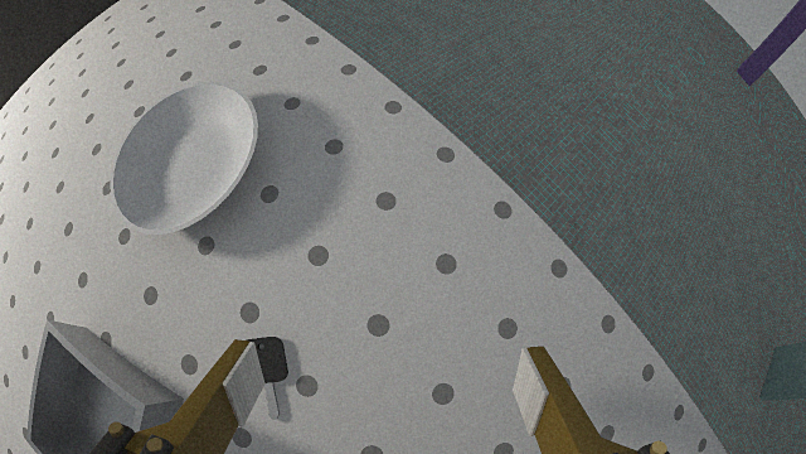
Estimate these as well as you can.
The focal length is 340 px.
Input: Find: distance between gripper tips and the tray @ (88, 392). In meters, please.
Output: 0.221 meters
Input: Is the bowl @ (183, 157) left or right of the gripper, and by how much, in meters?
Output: left 0.153 meters
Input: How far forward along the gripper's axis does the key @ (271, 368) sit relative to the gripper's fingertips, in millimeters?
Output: 45 millimeters
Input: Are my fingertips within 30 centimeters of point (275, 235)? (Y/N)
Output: Y
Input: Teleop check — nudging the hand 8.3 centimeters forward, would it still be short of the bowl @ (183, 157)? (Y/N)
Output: Y
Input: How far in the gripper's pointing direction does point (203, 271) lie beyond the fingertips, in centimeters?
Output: 7.6 centimeters
